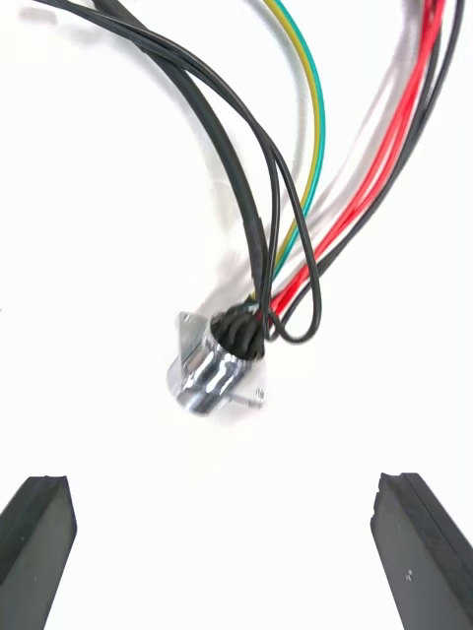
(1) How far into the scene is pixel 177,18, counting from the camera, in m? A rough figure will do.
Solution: ~0.12 m
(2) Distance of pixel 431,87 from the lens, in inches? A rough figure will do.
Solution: ~5 in
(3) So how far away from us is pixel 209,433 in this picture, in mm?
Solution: ~173 mm
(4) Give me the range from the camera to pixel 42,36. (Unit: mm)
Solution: ~123 mm
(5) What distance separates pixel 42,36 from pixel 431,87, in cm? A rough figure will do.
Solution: ~13 cm
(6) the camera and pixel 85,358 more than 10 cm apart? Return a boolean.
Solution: True
